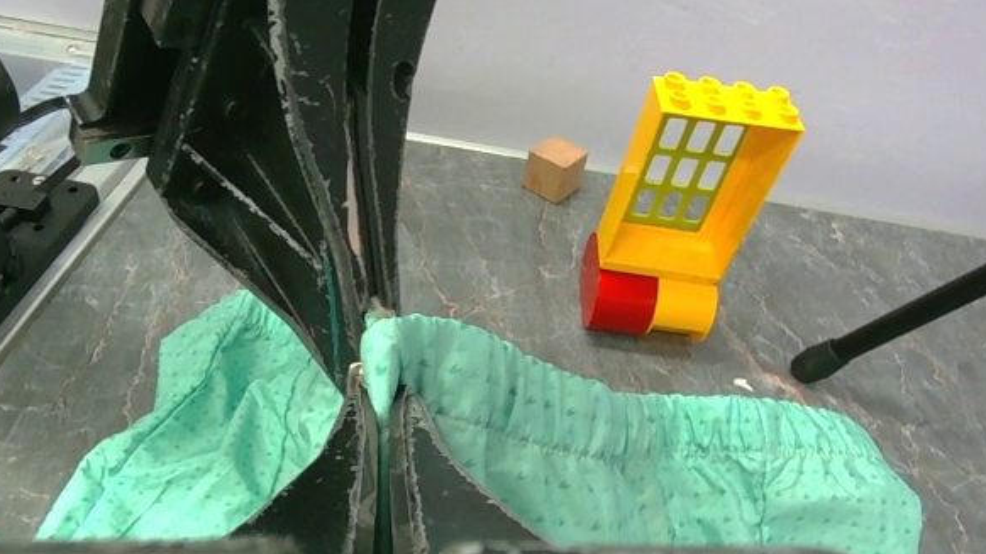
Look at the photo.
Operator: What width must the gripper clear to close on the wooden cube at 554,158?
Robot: Edge to edge, the wooden cube at 554,158 spans 3.9 centimetres.
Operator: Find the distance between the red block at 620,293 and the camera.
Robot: From where the picture was taken, the red block at 620,293 is about 38.8 centimetres away.
